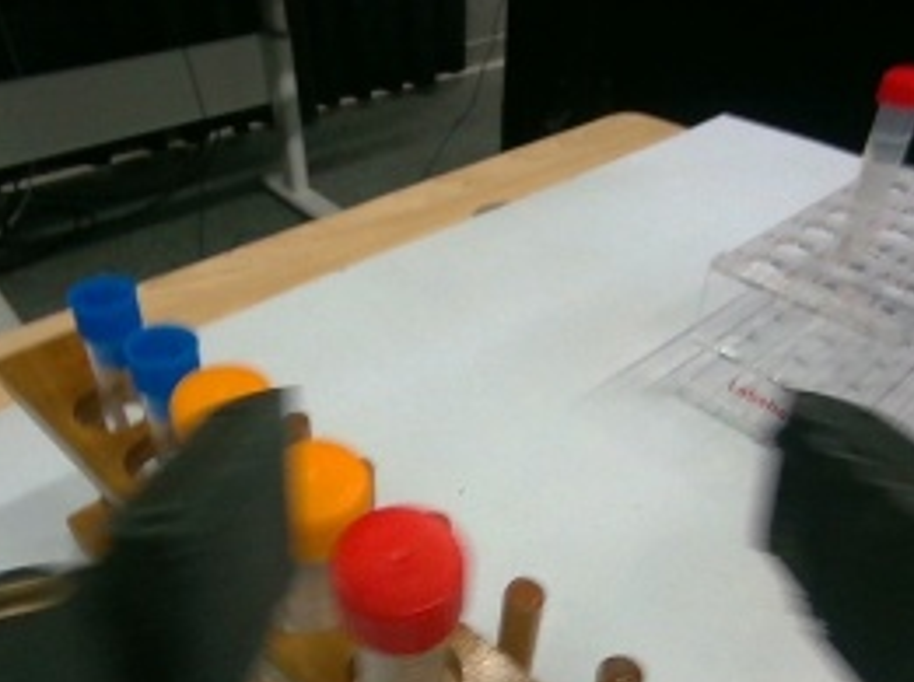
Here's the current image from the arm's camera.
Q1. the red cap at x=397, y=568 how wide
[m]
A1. 0.020 metres.

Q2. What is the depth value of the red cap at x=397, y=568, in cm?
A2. 11.7 centimetres.

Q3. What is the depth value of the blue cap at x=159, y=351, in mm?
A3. 174 millimetres.

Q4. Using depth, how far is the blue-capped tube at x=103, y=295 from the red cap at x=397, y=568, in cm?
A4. 12.1 centimetres.

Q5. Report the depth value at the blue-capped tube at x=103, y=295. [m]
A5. 0.190 metres.

